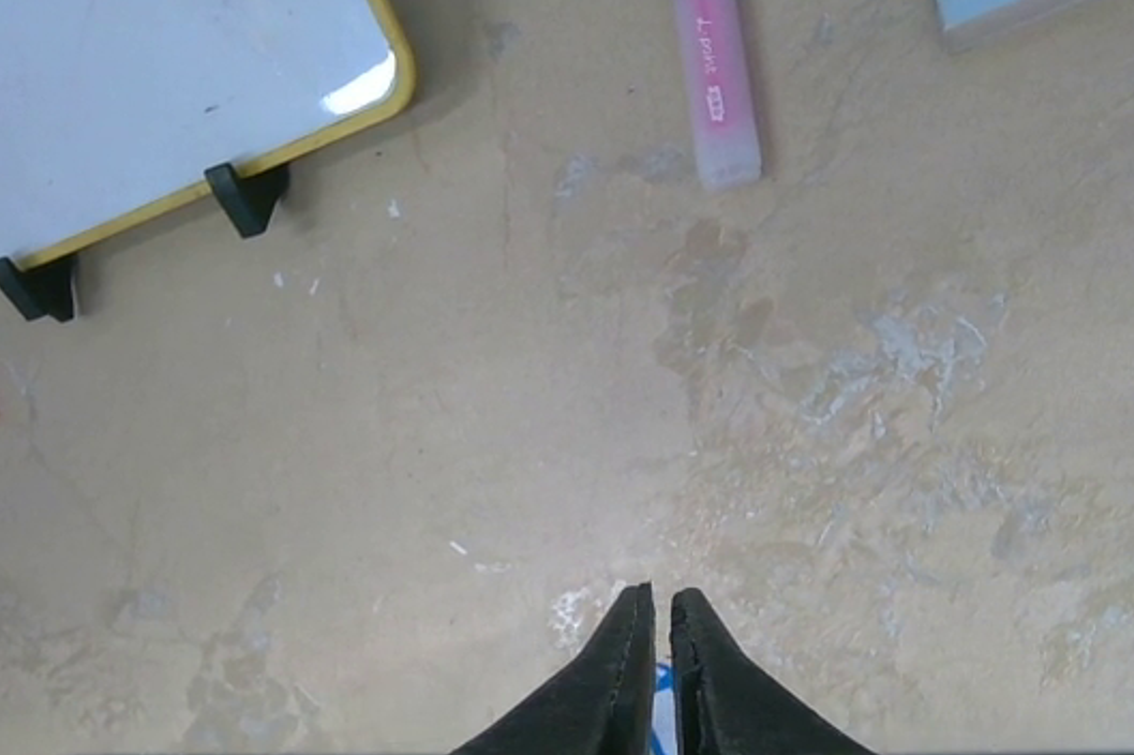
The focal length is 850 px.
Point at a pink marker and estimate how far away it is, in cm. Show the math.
Position in the image: (721, 123)
Opposite edges: (687, 82), (747, 74)
Apparent size = √((747 - 687)² + (82 - 74)²) = 61 px
Physical size ≈ 2.2 cm
Distance from the camera = focal length × physical size / apparent size = 850 × 2.2 / 61 = 30.7 cm
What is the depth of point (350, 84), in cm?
33.4
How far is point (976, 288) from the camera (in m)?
0.29
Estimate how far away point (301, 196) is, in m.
0.39
